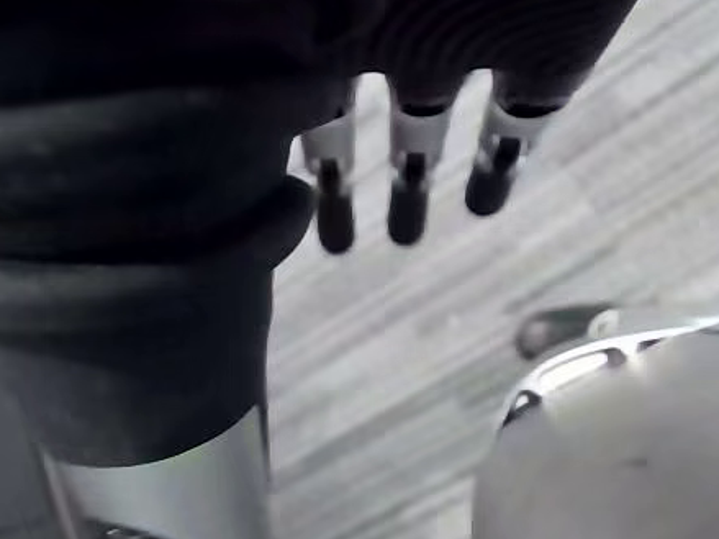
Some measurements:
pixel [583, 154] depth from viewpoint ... 21.2 in
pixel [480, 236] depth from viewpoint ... 22.3 in
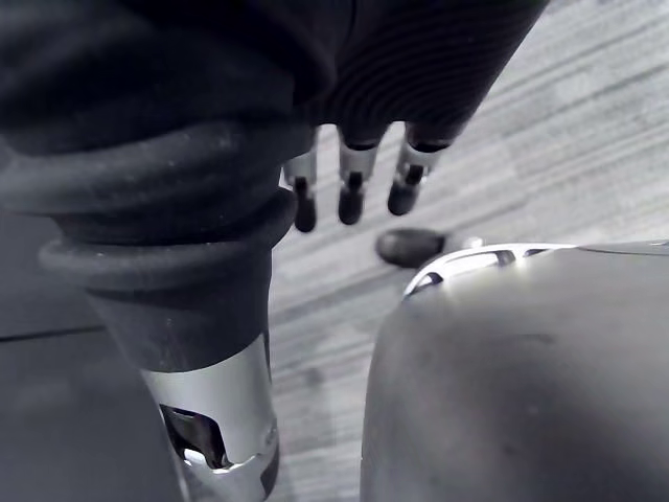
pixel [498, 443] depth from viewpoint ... 2.9 in
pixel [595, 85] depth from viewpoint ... 17.8 in
